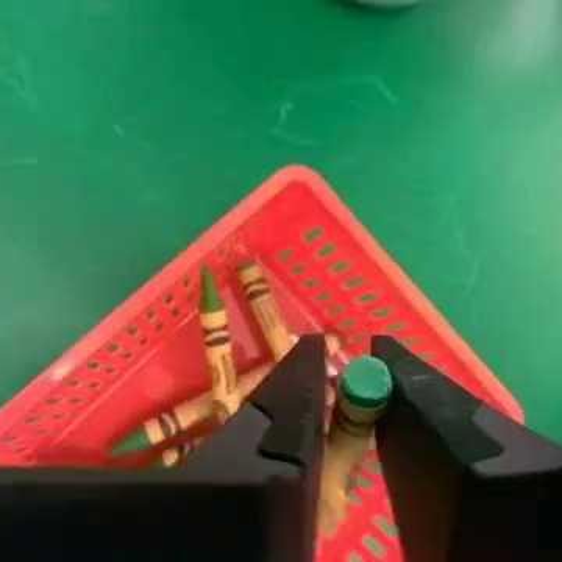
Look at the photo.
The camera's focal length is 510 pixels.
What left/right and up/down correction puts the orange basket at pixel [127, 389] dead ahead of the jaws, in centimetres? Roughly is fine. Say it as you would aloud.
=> eight centimetres to the left, then five centimetres down
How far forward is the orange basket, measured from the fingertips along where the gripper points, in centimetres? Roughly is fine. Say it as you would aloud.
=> six centimetres
